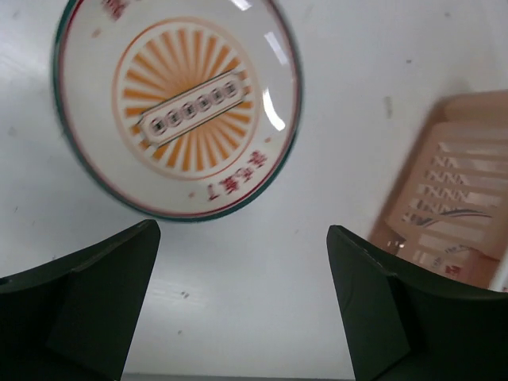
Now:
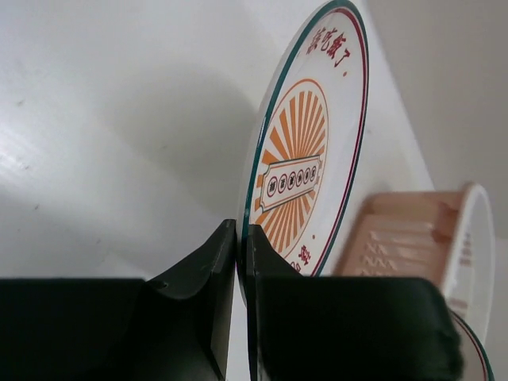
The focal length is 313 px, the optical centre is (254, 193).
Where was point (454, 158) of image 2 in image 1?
out of view
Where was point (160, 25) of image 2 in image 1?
out of view
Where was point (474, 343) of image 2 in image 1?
out of view
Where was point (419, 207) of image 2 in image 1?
[507, 109]
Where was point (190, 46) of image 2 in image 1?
out of view
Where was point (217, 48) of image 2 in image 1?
out of view
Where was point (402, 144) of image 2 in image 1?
[491, 29]
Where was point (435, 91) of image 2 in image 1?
out of view
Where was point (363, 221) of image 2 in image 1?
[431, 131]
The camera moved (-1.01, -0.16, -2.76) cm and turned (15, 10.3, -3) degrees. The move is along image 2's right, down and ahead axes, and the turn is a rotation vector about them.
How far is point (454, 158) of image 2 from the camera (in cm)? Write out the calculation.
In image 1: out of view, so can't triangulate
Depth by eye ≈ 70.7 cm
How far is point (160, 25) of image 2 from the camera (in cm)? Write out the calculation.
In image 1: out of view, so can't triangulate
Depth by eye ≈ 27.0 cm
